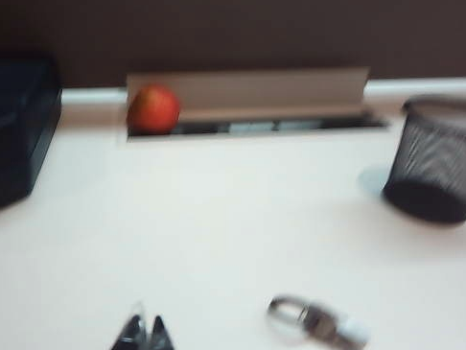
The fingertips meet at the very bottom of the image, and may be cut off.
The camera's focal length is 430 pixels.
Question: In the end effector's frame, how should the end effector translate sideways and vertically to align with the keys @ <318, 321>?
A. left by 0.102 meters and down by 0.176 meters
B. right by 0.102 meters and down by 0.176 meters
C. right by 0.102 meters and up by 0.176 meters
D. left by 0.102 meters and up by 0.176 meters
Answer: B. right by 0.102 meters and down by 0.176 meters

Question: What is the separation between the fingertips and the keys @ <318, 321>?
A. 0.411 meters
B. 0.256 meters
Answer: B. 0.256 meters

